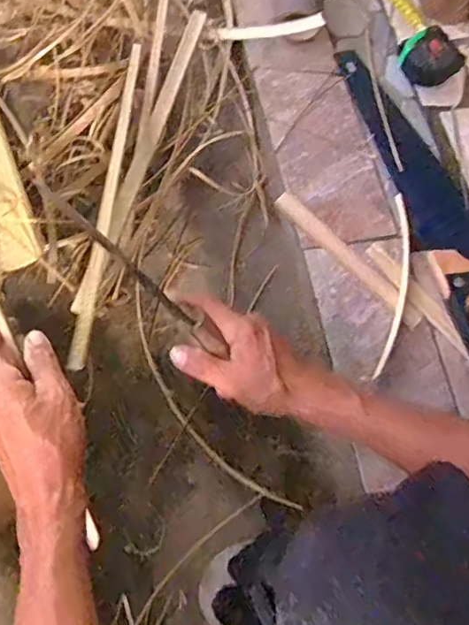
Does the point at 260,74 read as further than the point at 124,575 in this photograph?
Yes

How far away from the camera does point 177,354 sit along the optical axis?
0.518 meters

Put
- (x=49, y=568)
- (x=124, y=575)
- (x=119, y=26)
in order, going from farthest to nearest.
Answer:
1. (x=119, y=26)
2. (x=124, y=575)
3. (x=49, y=568)

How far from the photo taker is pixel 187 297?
0.530 metres

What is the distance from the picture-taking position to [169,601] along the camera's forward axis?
2.105 feet

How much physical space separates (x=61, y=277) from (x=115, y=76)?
11.52 inches

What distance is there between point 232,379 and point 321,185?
329mm

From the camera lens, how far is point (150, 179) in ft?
2.331

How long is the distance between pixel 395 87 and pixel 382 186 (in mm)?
160

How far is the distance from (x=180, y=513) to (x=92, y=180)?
0.406 meters

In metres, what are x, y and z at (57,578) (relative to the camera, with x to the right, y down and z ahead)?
(-0.116, 0.164, 0.388)

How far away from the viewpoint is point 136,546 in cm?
65.0

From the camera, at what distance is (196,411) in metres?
0.684

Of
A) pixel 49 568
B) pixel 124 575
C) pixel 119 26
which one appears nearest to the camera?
pixel 49 568

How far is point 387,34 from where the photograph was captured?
0.760m

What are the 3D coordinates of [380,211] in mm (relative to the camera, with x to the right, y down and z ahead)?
(189, -137, 718)

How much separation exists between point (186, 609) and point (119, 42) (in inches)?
27.42

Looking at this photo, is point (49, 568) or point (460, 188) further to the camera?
point (460, 188)

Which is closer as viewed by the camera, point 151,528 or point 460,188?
point 151,528

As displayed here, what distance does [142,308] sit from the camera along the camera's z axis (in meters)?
0.674

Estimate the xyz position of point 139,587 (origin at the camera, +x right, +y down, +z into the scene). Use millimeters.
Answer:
(-103, 273, 640)

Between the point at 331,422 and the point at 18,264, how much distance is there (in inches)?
16.03

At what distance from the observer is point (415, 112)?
2.452 ft
